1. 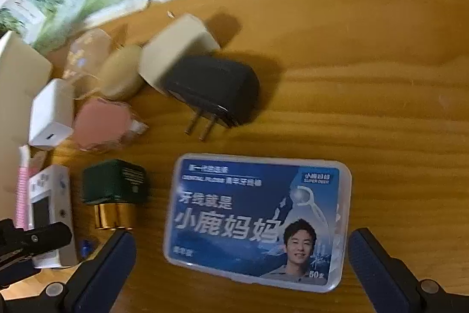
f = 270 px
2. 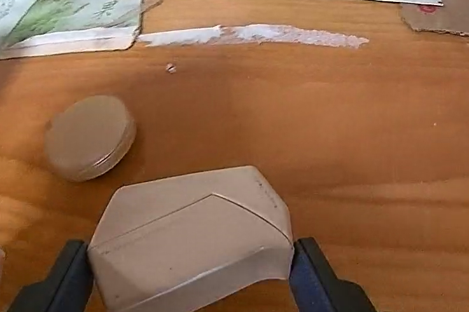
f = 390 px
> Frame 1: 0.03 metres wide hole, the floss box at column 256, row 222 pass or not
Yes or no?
No.
